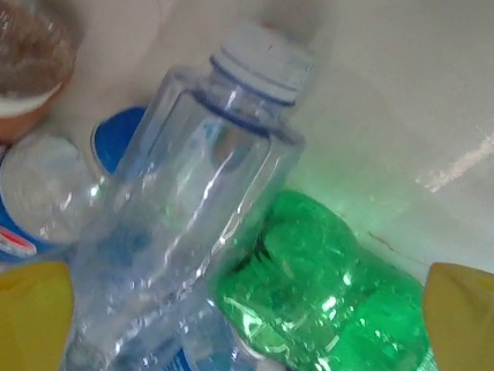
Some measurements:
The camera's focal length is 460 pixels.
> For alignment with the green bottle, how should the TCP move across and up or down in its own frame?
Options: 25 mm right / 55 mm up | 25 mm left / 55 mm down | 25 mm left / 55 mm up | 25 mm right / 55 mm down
25 mm right / 55 mm down
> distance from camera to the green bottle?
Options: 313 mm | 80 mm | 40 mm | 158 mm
158 mm
